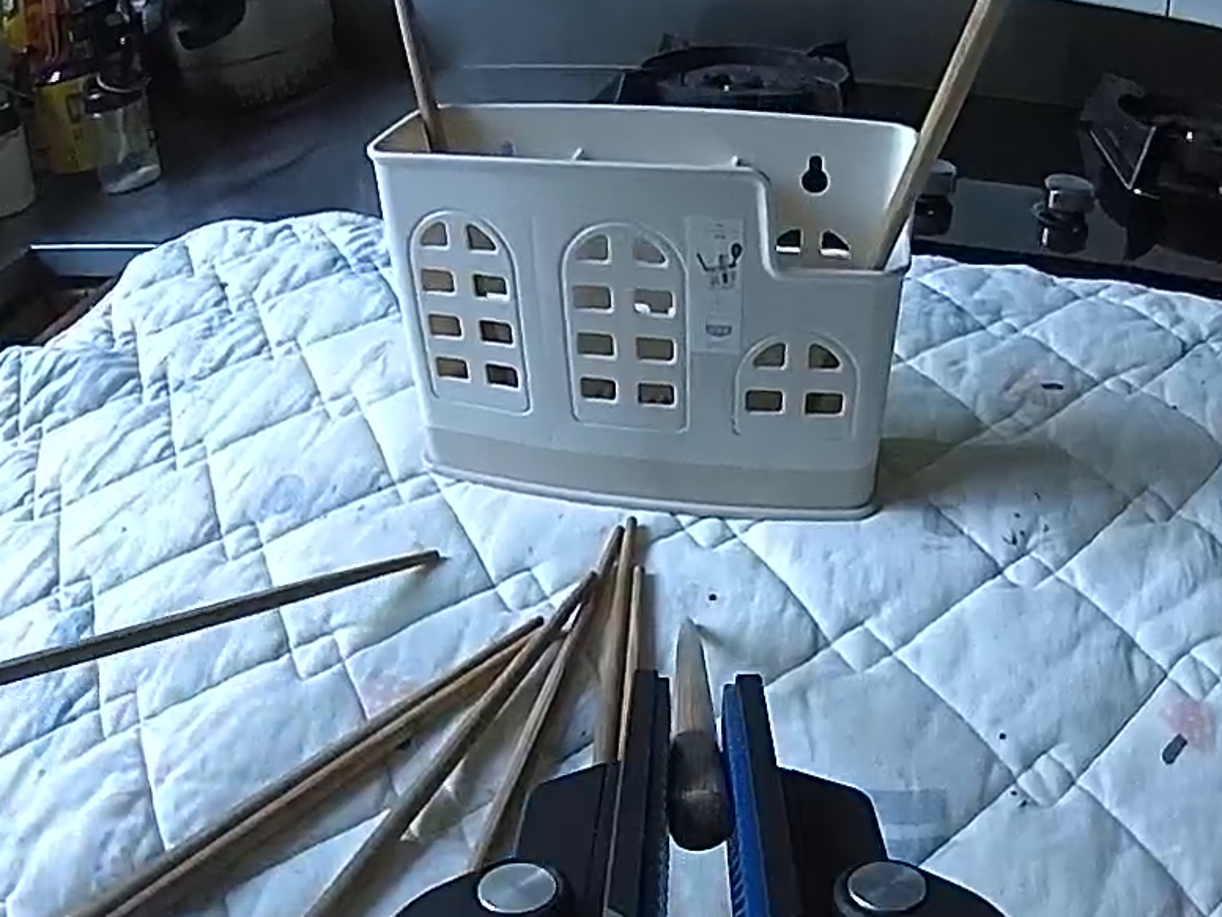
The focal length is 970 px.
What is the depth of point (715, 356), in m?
0.346
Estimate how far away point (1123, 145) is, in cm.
76.4
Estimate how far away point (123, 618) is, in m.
0.334
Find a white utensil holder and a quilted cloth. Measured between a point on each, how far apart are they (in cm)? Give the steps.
White utensil holder: at (636, 301), depth ≈ 33.8 cm
Quilted cloth: at (1099, 656), depth ≈ 31.7 cm
Difference in the image plane ≈ 20.6 cm
Depth difference = 33.8 - 31.7 = 2.1 cm
Distance = sqrt(difference in the image plane^2 + depth difference^2) = sqrt(20.6^2 + 2.1^2) = 20.7 cm
